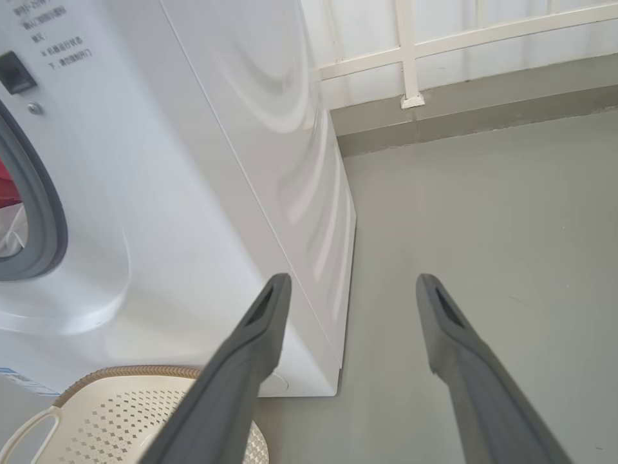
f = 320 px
[request] Camera-to-spot at pixel <468, 285> range?
[reply] 53.0 centimetres.
[request] What's the z-distance of the spot at pixel <134, 180> from the camera?
[reply] 23.3 centimetres.
[request] camera to the spot at pixel <512, 283> longer than camera to the spot at pixel <402, 117>?
[reply] No.
[request] Could you check which is nearer to the camera, the spot at pixel <7, 339> or the spot at pixel <498, 96>?
[reply] The spot at pixel <7, 339>.
[request] what's the real distance the spot at pixel <498, 96> to the spot at pixel <98, 343>
[reply] 112.1 centimetres.
[request] How far is the spot at pixel <98, 343> from me, looking through this camera?
[reply] 40.8 centimetres.
[request] Estimate, in the real 3D scene, the distance from the spot at pixel <134, 180> to the spot at pixel <402, 117>.
[reply] 93.7 centimetres.
